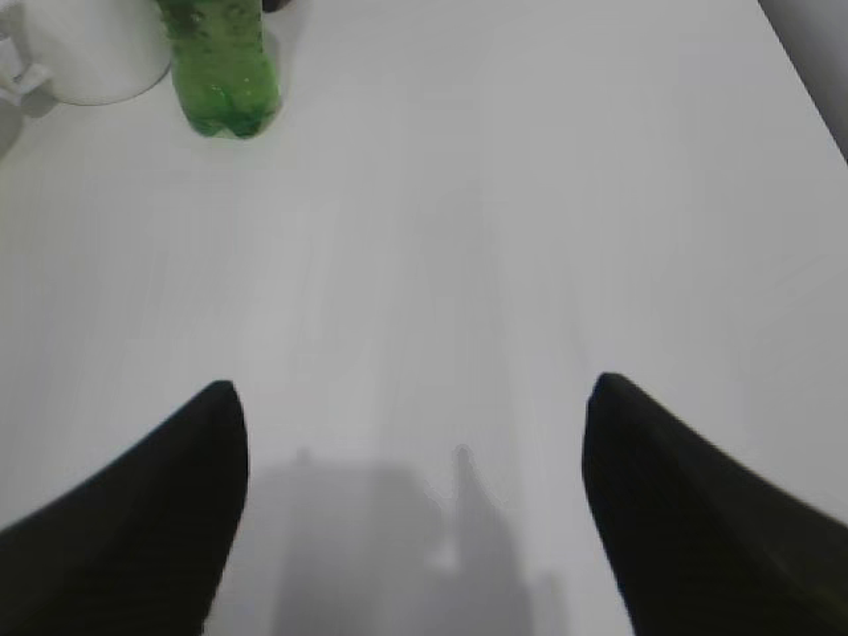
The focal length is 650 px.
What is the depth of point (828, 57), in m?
0.424
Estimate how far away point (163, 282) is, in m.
0.293
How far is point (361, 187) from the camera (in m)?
0.331
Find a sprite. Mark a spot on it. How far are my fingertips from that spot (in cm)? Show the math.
Where the fingertips would meet: at (420, 430), depth ~ 12.1 cm
Sprite: at (217, 66), depth ~ 31.5 cm
Forward = object depth - fingertip depth = 31.5 - 12.1 = 19.4 cm
Right of the fingertips ~ -9.9 cm
Down from the fingertips ~ -13.5 cm
Total distance = sqrt(forward**2 + right**2 + down**2) = sqrt(19.4**2 + (-9.9)**2 + (-13.5)**2) = 25.6 cm
